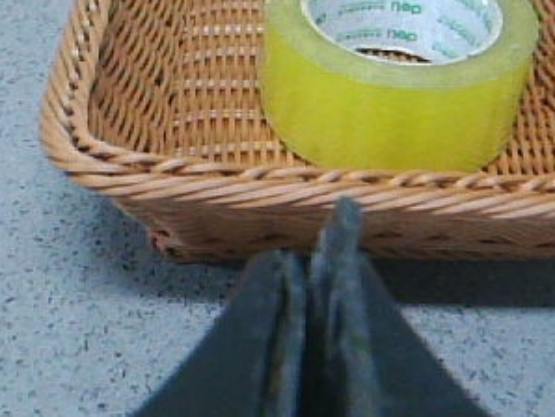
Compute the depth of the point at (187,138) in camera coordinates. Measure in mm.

378 millimetres.

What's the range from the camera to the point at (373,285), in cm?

I'd say 10.7 centimetres.

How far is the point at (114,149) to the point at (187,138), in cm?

approx 10.0 centimetres

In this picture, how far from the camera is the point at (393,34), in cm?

Looks like 40.7 centimetres.

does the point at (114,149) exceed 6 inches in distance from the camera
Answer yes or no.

yes

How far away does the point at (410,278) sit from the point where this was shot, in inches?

Estimated at 13.4 inches.

